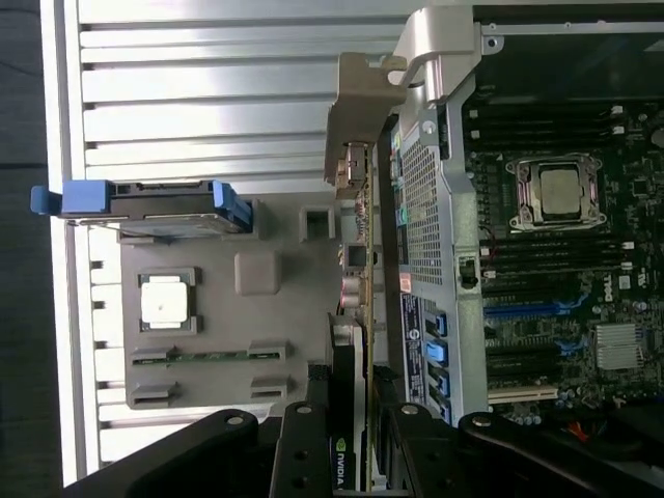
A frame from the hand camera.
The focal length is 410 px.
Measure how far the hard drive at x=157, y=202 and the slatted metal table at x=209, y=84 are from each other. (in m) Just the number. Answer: 0.213
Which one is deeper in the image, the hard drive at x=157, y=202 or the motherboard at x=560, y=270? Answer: motherboard
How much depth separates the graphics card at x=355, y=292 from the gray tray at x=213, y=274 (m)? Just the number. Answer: 0.249
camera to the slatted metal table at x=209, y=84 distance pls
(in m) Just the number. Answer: 0.416
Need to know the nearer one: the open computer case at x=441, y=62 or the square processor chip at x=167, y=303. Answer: open computer case
